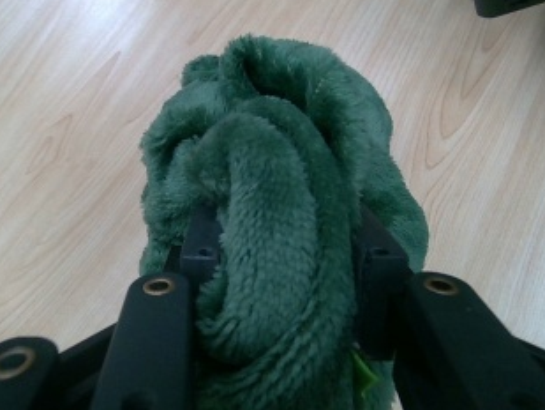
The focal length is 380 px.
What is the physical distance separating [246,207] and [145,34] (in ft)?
1.053

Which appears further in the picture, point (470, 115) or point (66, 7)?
point (66, 7)

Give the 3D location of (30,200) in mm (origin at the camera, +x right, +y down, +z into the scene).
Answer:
(-190, -3, 283)

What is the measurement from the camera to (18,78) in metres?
0.318

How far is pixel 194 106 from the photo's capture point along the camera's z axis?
0.095m

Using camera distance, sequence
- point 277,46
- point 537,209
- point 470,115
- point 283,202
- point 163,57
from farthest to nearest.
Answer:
point 163,57 > point 470,115 > point 537,209 > point 277,46 > point 283,202

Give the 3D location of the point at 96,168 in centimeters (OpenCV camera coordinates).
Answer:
(-14.0, -2.9, 29.0)

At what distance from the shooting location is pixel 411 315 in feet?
0.229

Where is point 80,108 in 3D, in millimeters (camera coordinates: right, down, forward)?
(-162, -81, 308)

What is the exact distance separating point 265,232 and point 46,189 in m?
0.279

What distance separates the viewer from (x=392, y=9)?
0.335m

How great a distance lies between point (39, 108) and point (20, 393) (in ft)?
1.072

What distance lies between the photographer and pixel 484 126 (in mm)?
298

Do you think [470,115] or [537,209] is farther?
[470,115]

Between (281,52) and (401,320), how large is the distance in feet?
0.212

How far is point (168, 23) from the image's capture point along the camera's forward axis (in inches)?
13.17

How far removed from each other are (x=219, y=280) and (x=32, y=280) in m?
0.255

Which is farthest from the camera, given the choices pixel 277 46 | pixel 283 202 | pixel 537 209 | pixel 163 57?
pixel 163 57

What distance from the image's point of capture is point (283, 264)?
0.227 ft

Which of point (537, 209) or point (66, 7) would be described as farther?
point (66, 7)

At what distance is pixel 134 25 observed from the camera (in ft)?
1.098

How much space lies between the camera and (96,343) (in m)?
0.066
